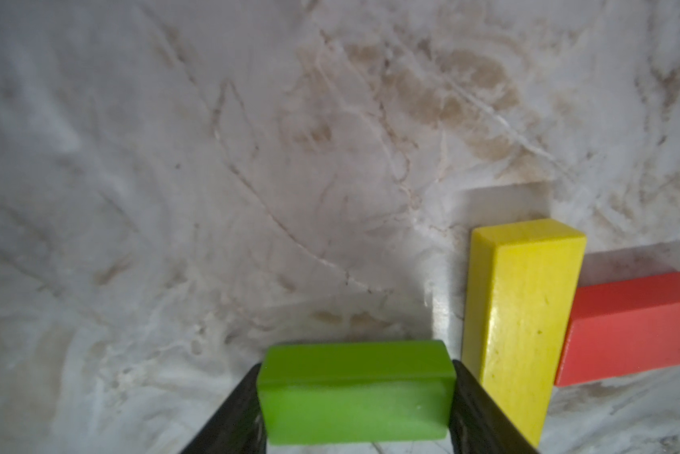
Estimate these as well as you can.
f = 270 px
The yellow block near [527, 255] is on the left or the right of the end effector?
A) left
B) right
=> B
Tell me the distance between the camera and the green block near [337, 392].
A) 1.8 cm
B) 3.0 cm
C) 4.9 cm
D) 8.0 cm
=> D
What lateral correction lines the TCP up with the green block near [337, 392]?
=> left by 0.6 cm
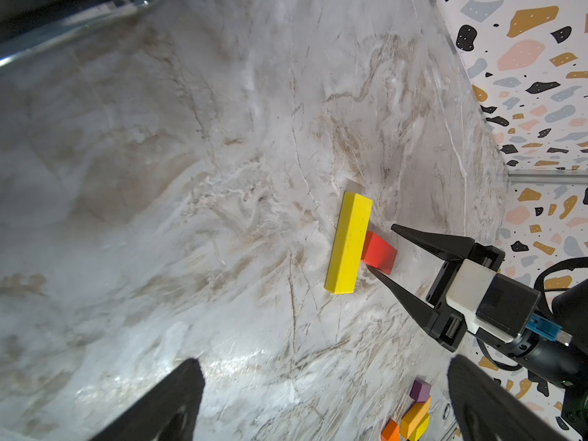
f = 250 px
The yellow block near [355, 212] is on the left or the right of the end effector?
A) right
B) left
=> A
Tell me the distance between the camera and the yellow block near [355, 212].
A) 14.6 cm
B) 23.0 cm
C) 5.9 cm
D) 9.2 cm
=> B
